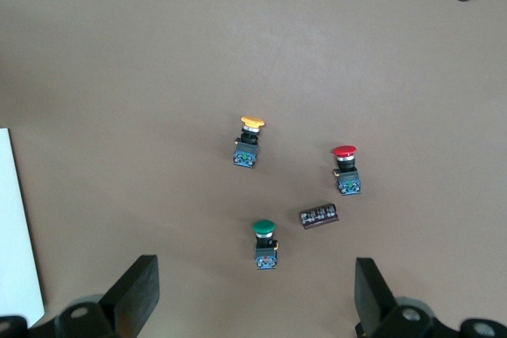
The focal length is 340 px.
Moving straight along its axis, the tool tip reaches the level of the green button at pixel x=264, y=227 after 40.3 cm.
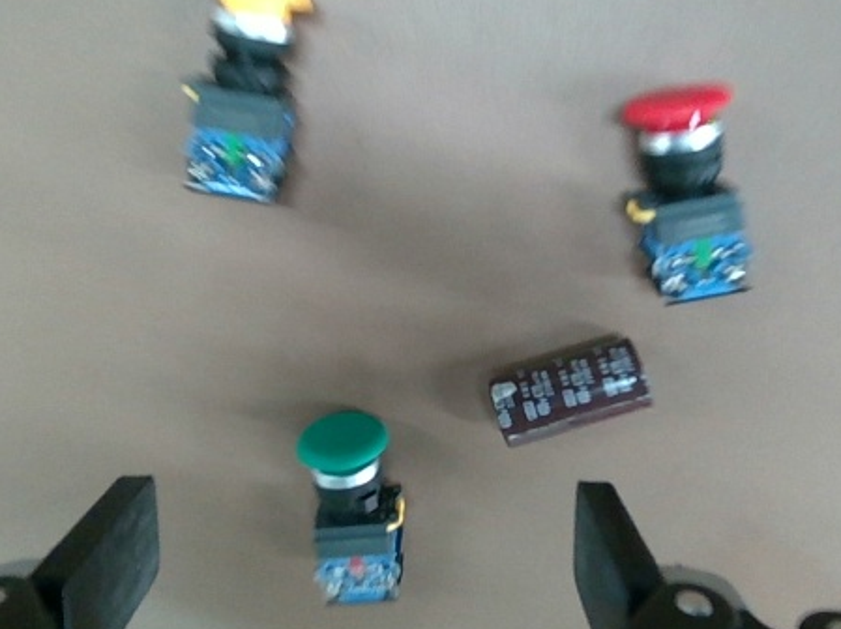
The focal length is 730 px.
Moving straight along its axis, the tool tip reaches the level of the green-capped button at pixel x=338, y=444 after 13.3 cm.
